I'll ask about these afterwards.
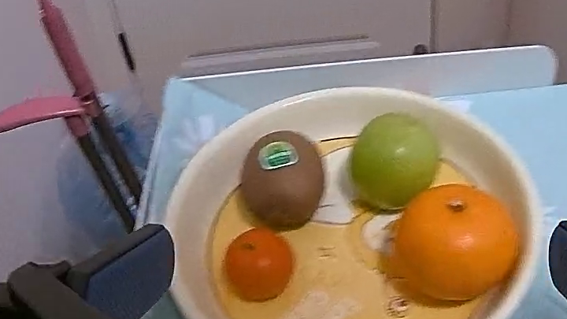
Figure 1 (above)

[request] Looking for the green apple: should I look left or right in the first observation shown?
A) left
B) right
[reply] B
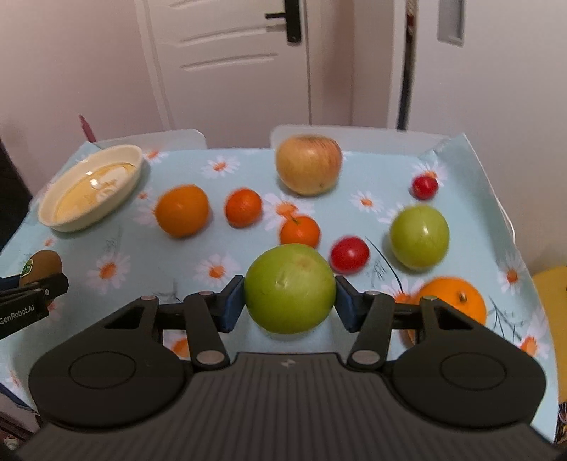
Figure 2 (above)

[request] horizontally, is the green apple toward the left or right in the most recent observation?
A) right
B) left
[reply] A
